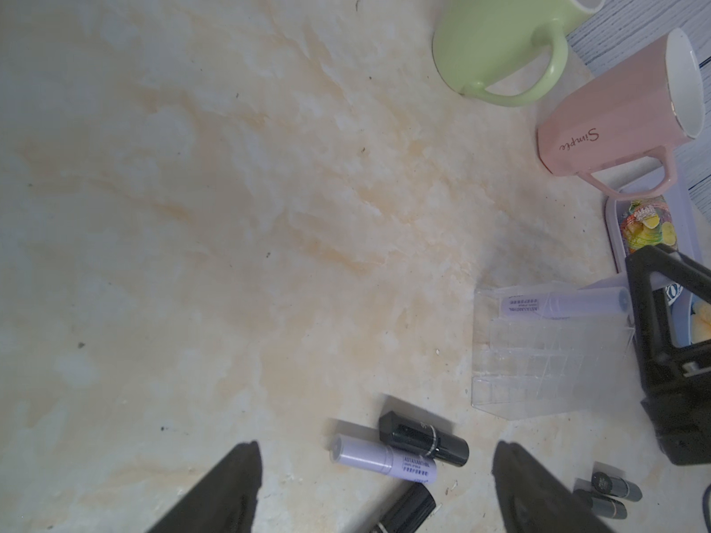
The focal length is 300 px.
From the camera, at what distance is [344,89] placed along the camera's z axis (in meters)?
0.222

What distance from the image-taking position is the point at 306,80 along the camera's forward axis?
0.210 m

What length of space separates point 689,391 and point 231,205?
0.839 ft

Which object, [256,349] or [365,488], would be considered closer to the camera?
[256,349]

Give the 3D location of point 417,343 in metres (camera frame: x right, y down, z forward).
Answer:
(0.049, 0.056, 0.226)

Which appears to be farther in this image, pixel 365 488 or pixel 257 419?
pixel 365 488

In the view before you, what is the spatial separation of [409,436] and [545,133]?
0.304 meters

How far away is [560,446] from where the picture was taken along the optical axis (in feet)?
0.950

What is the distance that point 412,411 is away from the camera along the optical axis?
0.717ft

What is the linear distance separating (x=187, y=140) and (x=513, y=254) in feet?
0.910

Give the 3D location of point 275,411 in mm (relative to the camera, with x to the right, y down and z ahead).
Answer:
(-47, 81, 176)

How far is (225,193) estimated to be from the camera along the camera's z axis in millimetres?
179

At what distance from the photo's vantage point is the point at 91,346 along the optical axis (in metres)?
0.145

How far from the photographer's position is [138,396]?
0.150 meters

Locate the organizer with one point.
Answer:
(533, 369)

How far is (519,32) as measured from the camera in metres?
0.205

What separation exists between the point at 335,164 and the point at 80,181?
13.6cm

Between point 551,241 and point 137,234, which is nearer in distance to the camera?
point 137,234
